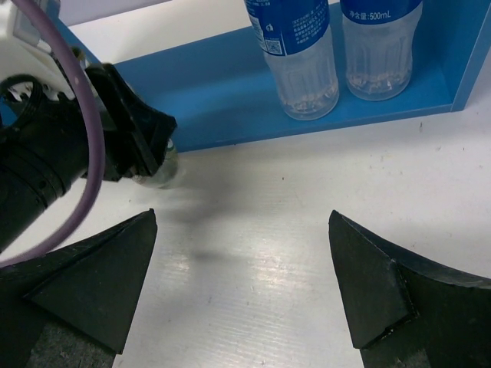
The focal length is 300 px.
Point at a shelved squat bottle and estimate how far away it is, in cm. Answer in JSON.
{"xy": [292, 30], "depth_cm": 23.4}
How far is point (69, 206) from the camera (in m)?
0.41
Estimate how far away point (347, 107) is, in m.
0.33
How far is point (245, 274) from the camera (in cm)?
29.2
